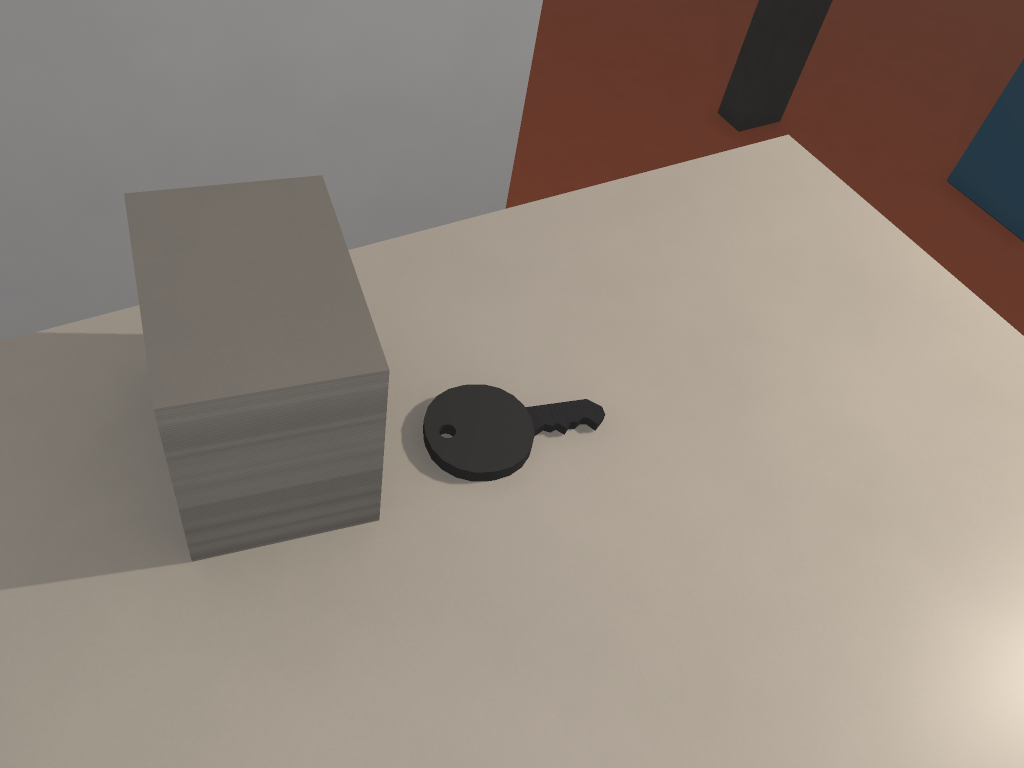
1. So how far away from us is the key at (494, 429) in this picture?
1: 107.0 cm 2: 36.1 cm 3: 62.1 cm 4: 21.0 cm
4
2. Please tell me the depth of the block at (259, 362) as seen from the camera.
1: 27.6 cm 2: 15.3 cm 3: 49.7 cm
2
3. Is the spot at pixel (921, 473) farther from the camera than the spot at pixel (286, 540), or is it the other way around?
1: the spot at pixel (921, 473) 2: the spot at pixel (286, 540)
1
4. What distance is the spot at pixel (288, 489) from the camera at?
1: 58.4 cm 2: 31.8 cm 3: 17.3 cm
3
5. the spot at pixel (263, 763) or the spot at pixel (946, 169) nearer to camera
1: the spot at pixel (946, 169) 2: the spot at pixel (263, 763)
2
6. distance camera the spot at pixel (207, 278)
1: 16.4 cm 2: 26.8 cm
1
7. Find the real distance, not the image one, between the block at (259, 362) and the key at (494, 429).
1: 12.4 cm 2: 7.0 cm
2
